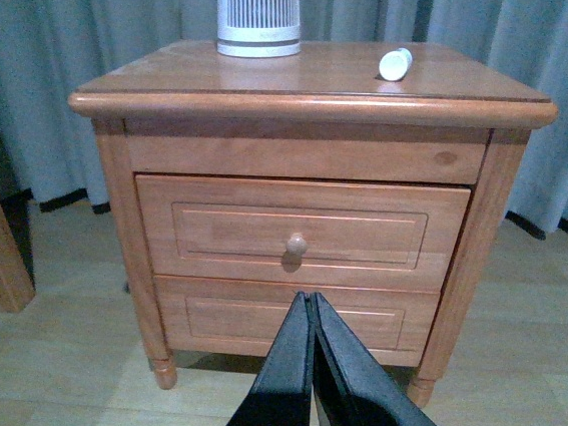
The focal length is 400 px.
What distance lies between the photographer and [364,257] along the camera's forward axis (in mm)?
501

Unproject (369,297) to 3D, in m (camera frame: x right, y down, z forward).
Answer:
(0.114, 0.113, 0.535)

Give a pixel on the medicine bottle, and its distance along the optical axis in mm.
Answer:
(394, 62), 443 mm

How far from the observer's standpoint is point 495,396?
0.689 metres

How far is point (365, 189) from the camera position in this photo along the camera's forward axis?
45.2 cm

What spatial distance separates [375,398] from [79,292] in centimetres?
97.3

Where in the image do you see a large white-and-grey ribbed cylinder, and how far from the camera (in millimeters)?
(258, 13), 564 millimeters

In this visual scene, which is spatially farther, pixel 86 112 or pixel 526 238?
pixel 526 238

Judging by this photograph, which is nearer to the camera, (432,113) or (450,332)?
(432,113)

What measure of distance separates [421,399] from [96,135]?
0.608 m

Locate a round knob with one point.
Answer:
(296, 244)

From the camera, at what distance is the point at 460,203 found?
1.489ft

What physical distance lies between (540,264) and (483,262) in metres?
0.663

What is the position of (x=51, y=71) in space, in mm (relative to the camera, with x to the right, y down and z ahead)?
(-630, -383, 1059)

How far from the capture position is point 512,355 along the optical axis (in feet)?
2.513

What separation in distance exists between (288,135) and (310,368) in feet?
1.202

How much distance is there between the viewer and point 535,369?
740mm

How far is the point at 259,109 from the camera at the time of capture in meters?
0.397

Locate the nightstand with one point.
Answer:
(334, 77)

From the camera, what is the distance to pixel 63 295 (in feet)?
2.918

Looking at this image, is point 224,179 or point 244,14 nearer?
point 224,179
